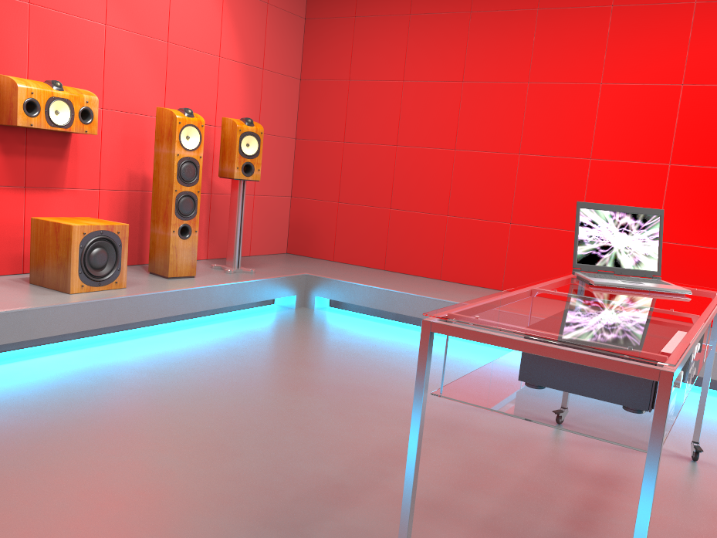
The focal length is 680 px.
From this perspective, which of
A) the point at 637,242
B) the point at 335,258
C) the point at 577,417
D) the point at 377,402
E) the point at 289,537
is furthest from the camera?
the point at 335,258

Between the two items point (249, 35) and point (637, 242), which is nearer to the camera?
point (637, 242)

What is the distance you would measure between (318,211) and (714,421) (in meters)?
3.53

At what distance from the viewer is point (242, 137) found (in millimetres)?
4579

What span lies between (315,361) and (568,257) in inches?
84.2

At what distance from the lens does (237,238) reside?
4.73m

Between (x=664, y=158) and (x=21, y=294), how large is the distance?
389 centimetres

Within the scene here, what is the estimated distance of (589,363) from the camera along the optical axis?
1.42 metres

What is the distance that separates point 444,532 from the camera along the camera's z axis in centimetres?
198

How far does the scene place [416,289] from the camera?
474 centimetres

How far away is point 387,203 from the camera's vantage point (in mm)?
5513

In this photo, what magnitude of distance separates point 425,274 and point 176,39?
97.8 inches

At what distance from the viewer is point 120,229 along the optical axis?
373 centimetres

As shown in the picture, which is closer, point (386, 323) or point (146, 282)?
point (146, 282)

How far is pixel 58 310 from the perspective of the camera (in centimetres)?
327

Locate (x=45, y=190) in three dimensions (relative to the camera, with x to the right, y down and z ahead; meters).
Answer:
(-1.83, -0.46, 3.99)

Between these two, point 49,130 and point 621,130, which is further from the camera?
point 621,130

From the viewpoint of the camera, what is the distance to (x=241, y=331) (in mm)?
4122

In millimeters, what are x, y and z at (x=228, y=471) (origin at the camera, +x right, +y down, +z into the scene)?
(-428, 663, 2236)

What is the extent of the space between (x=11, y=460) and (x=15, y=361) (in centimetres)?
111

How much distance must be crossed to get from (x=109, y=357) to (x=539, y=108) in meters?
3.29

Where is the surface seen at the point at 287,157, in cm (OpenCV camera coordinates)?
(-61, -95, 588)

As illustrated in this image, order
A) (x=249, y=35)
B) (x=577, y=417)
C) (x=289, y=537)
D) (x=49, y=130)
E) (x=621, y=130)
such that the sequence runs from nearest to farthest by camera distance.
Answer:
(x=577, y=417) → (x=289, y=537) → (x=49, y=130) → (x=621, y=130) → (x=249, y=35)
